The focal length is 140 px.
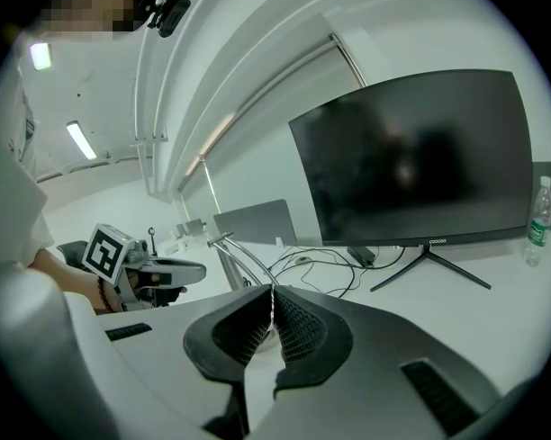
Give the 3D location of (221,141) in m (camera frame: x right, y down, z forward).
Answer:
(-0.533, -0.781, 1.185)

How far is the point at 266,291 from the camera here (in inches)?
3.74

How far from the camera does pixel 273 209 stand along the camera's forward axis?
0.678 metres

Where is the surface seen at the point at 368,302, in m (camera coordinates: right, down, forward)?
(0.219, 0.196, 0.258)

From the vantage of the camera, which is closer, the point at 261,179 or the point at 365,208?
the point at 365,208

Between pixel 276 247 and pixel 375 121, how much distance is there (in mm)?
657

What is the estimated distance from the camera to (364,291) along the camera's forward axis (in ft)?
0.968

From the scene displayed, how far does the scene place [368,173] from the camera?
25.1 centimetres

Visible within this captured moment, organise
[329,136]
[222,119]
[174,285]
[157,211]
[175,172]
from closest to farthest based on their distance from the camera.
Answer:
1. [174,285]
2. [329,136]
3. [222,119]
4. [175,172]
5. [157,211]

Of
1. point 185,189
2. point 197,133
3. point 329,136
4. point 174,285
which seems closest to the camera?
point 174,285

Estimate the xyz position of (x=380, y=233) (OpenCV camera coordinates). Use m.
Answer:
(0.251, 0.034, 0.280)

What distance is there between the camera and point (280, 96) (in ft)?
2.233

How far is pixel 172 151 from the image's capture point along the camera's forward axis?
57.44 inches

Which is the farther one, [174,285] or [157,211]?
[157,211]

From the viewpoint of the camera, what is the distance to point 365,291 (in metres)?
0.292

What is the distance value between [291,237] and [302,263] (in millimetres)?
177

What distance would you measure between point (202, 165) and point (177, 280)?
1.844m

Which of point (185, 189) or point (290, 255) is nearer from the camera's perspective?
point (290, 255)

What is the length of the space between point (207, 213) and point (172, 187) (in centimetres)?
163.0

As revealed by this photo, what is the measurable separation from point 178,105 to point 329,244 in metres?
1.642

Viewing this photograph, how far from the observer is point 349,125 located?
0.232m

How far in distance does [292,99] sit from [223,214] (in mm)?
924

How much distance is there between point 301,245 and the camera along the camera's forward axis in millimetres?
945
